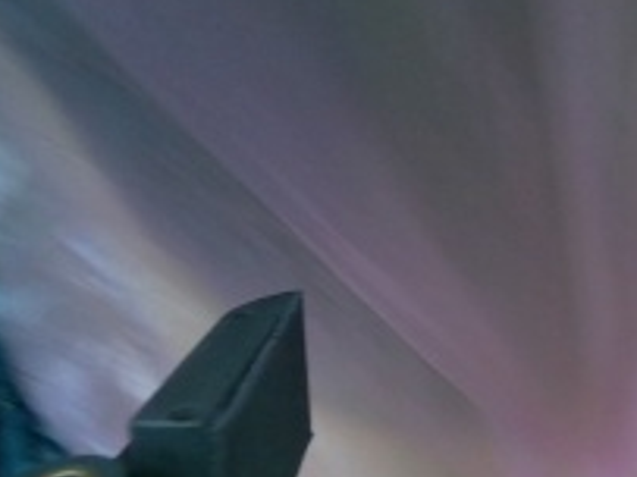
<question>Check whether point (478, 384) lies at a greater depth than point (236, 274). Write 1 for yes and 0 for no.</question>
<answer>0</answer>
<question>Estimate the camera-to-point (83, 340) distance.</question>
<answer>256mm</answer>
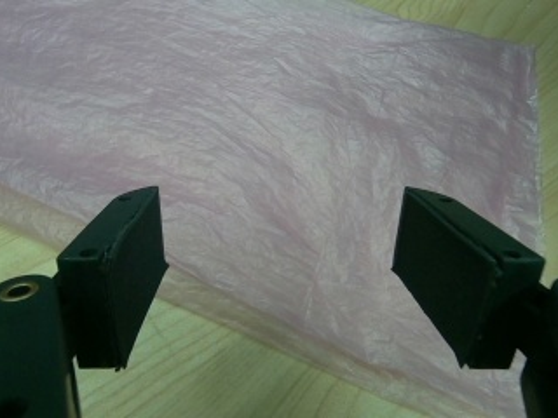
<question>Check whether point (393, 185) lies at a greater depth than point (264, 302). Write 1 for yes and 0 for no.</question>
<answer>1</answer>
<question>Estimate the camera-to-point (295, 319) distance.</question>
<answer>140mm</answer>
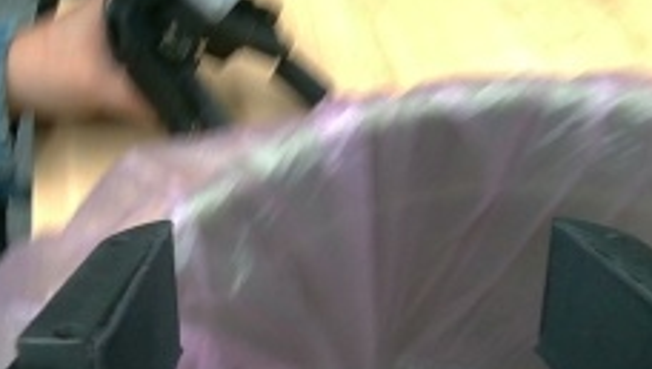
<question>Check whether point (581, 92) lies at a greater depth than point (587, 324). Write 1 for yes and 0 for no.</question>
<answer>1</answer>
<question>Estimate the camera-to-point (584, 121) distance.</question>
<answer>151mm</answer>
